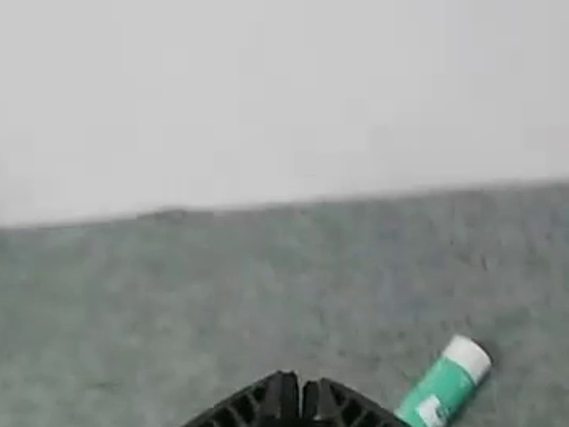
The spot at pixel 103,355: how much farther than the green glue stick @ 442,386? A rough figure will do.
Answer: Approx. 0.11 m
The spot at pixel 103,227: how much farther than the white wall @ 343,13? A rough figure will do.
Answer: Approx. 0.13 m
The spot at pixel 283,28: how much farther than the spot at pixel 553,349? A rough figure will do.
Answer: Approx. 0.08 m
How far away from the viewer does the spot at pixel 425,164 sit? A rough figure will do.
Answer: Approx. 0.43 m
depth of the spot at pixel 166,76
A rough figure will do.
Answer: Approx. 0.43 m
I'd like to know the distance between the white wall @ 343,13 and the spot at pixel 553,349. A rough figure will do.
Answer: Approx. 0.19 m
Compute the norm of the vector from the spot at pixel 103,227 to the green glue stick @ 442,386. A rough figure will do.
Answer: Approx. 0.28 m
